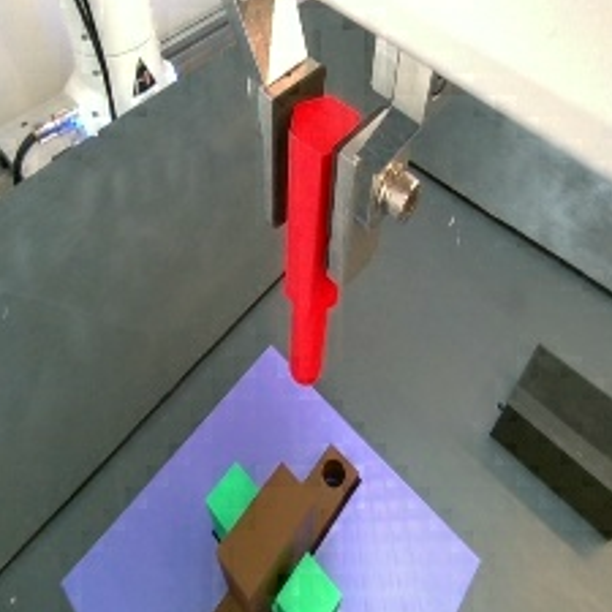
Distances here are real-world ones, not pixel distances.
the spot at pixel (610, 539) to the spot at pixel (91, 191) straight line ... 54.9 cm
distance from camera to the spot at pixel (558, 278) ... 55.3 cm
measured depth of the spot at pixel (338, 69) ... 59.5 cm
